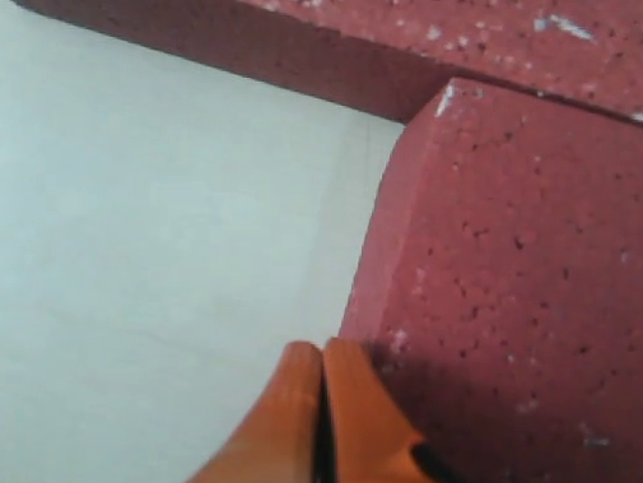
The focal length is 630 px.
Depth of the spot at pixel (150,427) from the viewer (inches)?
Roughly 6.5in from the viewpoint.
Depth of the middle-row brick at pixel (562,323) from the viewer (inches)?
Roughly 4.9in from the viewpoint.
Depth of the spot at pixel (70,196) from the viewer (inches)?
Roughly 6.5in from the viewpoint.
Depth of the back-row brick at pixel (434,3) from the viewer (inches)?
Roughly 4.9in from the viewpoint.
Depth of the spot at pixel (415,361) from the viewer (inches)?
Roughly 4.9in from the viewpoint.
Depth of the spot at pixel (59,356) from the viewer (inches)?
Roughly 6.4in from the viewpoint.
